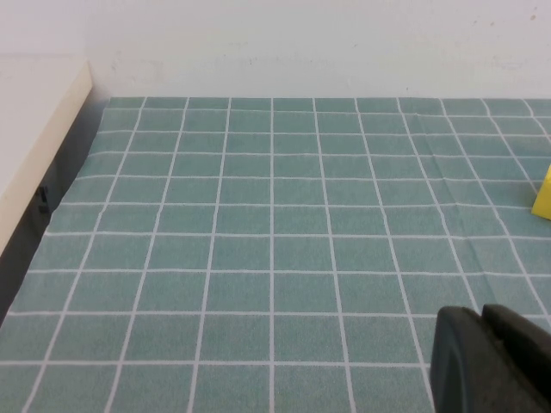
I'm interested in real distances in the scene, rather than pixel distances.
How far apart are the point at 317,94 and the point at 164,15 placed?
186mm

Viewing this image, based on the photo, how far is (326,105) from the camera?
59.2 cm

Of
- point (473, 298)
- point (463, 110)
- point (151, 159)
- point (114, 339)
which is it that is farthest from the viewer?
point (463, 110)

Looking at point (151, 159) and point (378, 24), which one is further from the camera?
point (378, 24)

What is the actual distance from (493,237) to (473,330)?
35.3cm

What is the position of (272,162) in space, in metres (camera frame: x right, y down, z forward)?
(-0.004, -0.047, 0.502)

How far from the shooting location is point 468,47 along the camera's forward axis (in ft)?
1.894

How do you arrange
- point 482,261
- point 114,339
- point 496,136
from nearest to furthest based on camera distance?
point 114,339
point 482,261
point 496,136

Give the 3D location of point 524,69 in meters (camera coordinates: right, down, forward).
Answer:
(0.278, -0.160, 0.595)

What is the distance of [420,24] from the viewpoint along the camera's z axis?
560 mm

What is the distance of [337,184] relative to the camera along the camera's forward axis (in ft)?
1.561

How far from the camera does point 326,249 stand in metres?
0.408

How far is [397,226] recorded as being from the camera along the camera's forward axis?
1.418ft

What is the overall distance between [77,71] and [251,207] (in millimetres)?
260

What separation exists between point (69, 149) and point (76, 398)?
39.5 centimetres

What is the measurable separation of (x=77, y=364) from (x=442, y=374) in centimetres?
27.1

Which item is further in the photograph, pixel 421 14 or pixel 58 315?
pixel 421 14

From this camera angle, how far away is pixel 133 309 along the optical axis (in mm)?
358

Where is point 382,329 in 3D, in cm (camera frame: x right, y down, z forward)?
(7.0, 7.9, 35.0)

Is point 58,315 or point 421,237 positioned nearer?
point 58,315

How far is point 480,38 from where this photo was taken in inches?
22.47

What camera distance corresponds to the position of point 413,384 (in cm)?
31.9

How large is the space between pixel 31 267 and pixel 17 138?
5.15 inches
